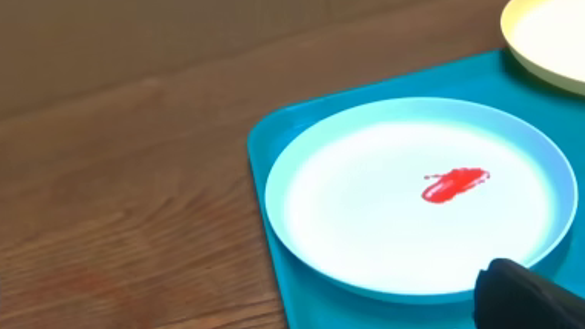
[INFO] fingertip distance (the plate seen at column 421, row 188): 27 cm
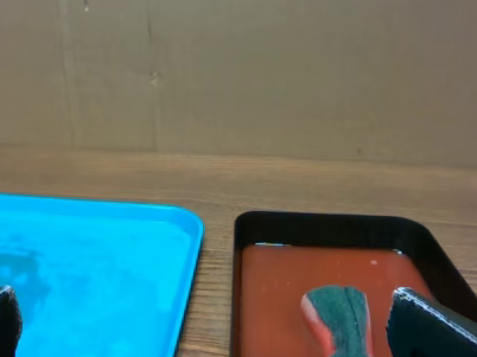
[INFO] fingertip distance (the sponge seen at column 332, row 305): 24 cm
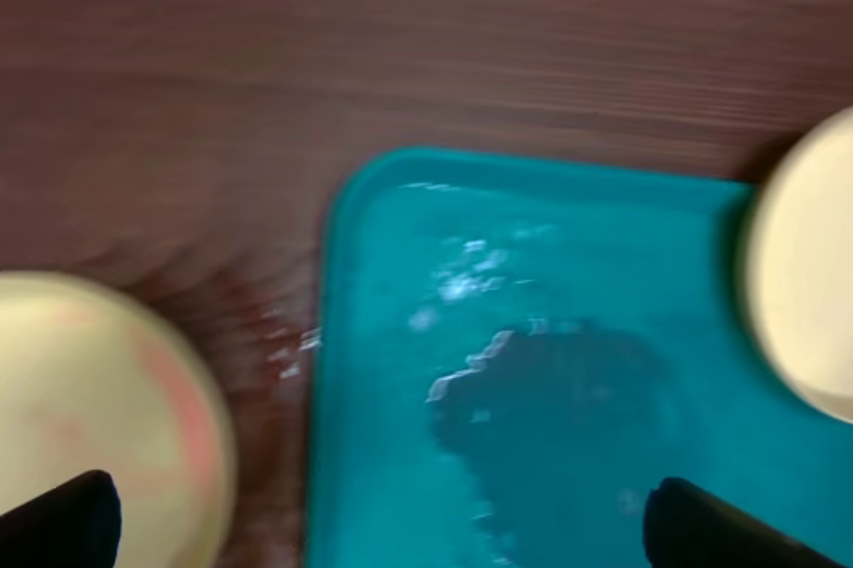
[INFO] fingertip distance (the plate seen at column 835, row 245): 36 cm
